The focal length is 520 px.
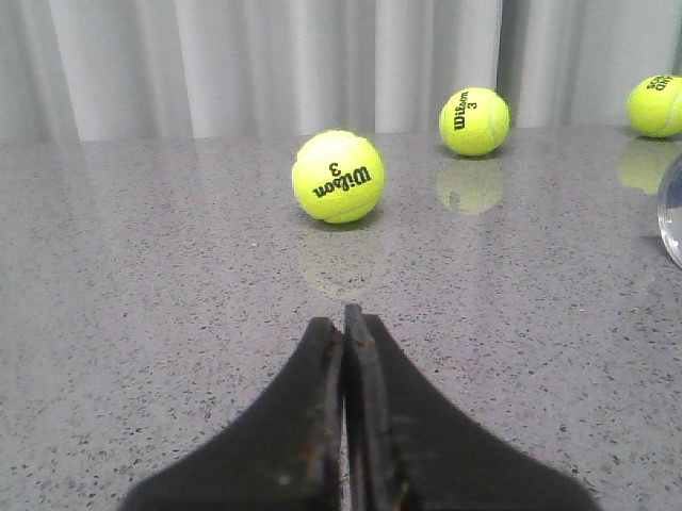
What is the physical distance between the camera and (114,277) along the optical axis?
0.331m

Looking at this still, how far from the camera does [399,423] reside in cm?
7.5

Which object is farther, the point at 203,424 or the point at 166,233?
the point at 166,233

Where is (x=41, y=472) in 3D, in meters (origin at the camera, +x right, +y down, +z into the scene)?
(-0.111, 0.089, 0.195)

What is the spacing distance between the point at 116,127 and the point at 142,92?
56mm

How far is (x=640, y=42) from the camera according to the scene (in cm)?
62.0

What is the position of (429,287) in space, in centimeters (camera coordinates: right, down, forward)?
(5.1, 3.3, 30.3)

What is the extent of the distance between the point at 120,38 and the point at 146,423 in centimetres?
53.7

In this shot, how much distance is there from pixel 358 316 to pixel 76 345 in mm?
205

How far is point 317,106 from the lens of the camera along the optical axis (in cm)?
64.6

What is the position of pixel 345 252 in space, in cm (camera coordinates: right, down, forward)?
(0.3, 1.4, 34.9)

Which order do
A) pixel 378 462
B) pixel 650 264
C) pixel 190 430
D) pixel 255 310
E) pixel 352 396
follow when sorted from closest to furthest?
pixel 378 462, pixel 352 396, pixel 190 430, pixel 255 310, pixel 650 264

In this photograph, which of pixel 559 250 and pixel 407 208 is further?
pixel 407 208

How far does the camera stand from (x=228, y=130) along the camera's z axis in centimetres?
66.4

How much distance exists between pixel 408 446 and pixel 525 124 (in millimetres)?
651

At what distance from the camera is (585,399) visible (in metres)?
0.217

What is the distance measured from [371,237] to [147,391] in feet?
0.607

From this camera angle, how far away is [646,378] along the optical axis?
22.7 centimetres

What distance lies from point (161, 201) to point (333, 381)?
395 mm

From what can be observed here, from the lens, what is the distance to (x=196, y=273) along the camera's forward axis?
0.331 meters

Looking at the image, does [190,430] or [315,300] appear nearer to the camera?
[190,430]

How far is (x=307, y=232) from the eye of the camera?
38.2cm

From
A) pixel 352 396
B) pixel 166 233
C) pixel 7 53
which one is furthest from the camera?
pixel 7 53
